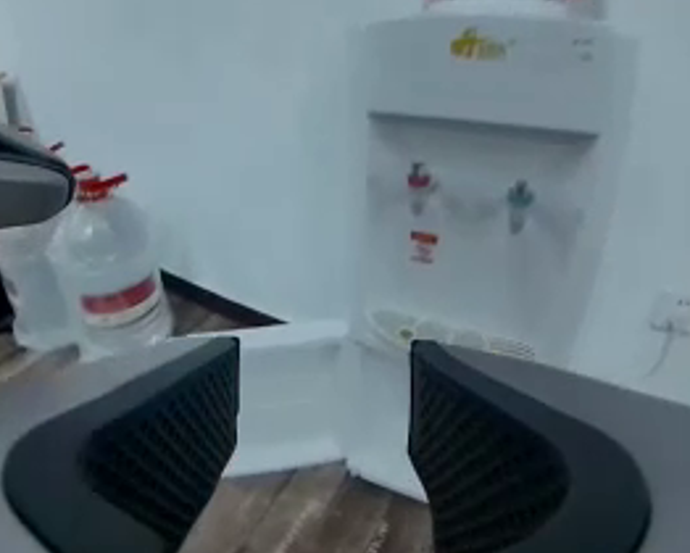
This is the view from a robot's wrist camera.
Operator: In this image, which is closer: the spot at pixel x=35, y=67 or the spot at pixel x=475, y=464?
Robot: The spot at pixel x=475, y=464.
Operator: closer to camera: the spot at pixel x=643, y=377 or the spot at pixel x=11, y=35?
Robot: The spot at pixel x=643, y=377.
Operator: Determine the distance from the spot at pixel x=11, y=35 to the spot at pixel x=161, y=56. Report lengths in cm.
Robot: 109.8cm.
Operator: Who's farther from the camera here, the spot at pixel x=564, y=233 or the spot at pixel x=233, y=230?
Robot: The spot at pixel x=233, y=230.
